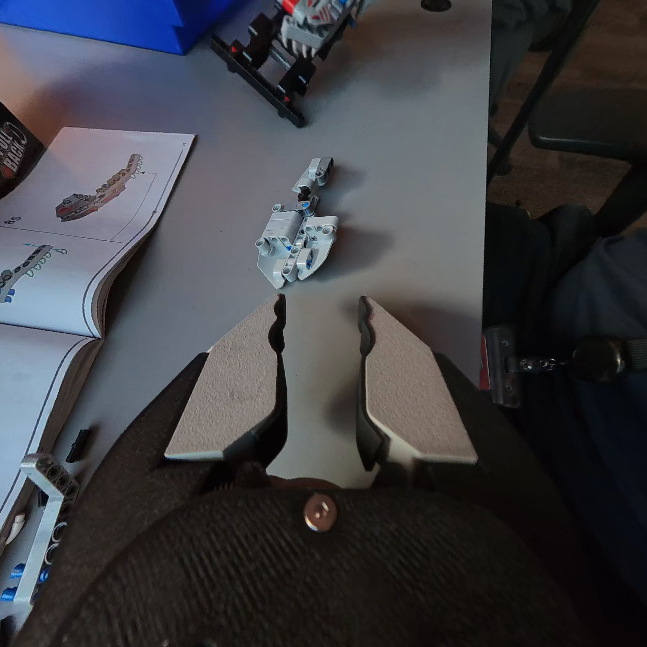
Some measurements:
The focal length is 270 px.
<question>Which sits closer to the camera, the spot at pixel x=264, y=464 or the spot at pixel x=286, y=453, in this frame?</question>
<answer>the spot at pixel x=264, y=464</answer>
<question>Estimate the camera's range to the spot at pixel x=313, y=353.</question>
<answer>~16.6 cm</answer>
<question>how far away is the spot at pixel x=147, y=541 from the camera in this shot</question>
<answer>~4.6 cm</answer>
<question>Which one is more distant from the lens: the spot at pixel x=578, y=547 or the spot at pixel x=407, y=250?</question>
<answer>the spot at pixel x=407, y=250</answer>
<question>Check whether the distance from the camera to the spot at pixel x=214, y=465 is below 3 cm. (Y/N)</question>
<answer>N</answer>
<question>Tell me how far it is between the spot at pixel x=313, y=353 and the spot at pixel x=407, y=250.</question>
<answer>~10.0 cm</answer>
